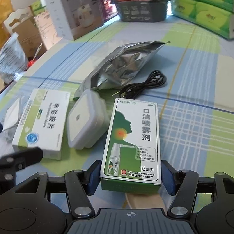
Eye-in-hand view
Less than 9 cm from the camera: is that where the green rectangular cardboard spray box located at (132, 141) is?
no

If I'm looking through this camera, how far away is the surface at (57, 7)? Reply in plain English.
Roughly 41.0 cm.

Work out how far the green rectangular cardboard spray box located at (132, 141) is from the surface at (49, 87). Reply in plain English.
Best guess: 27.7 cm.

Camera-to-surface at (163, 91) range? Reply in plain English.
About 26.1 cm from the camera.

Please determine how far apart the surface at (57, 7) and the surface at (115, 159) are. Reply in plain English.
Approximately 51.0 cm.

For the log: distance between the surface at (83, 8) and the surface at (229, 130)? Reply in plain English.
About 51.7 cm.

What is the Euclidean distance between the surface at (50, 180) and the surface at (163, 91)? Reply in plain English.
Just about 22.5 cm.

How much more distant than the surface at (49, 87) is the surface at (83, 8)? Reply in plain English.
Around 8.8 cm deeper.

